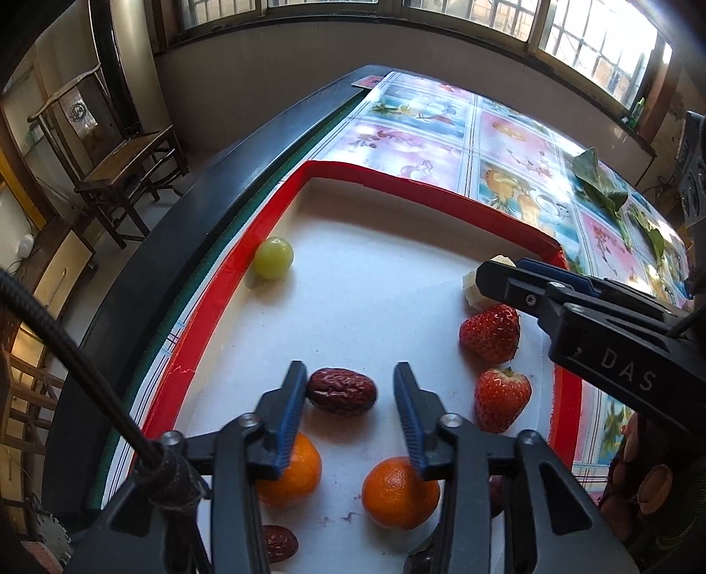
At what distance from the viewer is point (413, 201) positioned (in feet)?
0.572

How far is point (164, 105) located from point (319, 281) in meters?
1.760

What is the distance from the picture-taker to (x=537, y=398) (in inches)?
4.99

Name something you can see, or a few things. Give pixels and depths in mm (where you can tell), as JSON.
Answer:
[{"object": "wrinkled red date", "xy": [342, 391], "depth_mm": 109}, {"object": "red-rimmed tray", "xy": [424, 190], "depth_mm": 167}, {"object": "green grape", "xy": [274, 257], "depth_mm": 145}, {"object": "large green leaf", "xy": [600, 186]}, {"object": "wooden chair", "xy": [128, 164]}]

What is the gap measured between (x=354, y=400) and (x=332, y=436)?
0.085ft

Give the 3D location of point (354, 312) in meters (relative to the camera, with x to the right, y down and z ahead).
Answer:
(0.003, 0.008, 0.149)

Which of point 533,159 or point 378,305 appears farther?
point 533,159

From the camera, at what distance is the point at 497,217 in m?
0.160

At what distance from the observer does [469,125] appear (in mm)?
280

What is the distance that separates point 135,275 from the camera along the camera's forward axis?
5.99 inches

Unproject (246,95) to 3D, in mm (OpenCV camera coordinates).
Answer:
(-536, -1056, 1045)

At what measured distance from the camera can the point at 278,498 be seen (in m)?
0.081

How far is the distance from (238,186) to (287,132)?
0.321 ft

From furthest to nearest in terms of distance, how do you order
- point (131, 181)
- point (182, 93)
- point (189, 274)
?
point (182, 93), point (131, 181), point (189, 274)

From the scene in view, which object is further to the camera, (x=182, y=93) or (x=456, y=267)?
(x=182, y=93)

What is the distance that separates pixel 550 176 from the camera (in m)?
0.249

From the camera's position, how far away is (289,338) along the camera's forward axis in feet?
0.456

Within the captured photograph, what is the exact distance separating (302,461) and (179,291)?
132 millimetres
